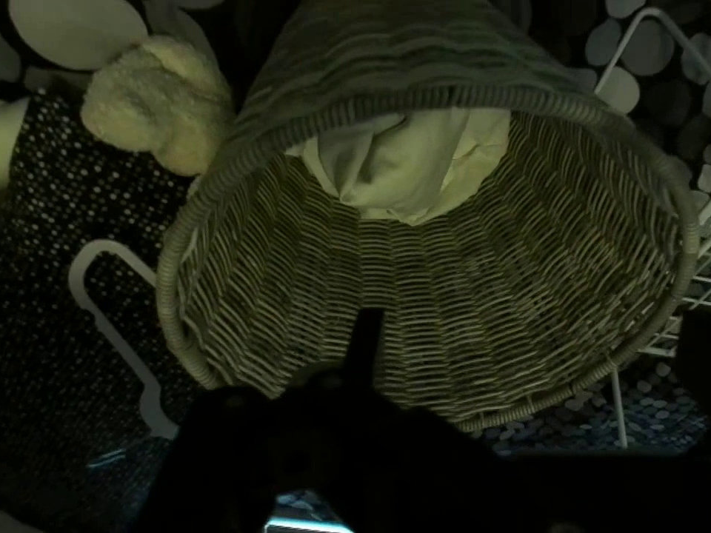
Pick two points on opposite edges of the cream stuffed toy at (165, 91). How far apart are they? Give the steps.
True size ≈ 9.4 cm
Edge pixels: (140, 151), (187, 41)
Size in pixels = √((187 − 140)² + (151 − 41)²) = 120 px
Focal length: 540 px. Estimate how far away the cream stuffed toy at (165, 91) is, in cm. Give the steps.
Depth = focal length × true size ÷ size in pixels = 540 × 9.4 ÷ 120 = 42.3 cm
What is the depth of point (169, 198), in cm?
46.7
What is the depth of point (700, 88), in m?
0.48
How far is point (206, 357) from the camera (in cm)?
30.3
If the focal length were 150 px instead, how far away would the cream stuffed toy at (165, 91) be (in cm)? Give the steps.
Depth = focal length × true size ÷ size in pixels = 150 × 9.4 ÷ 120 = 11.8 cm
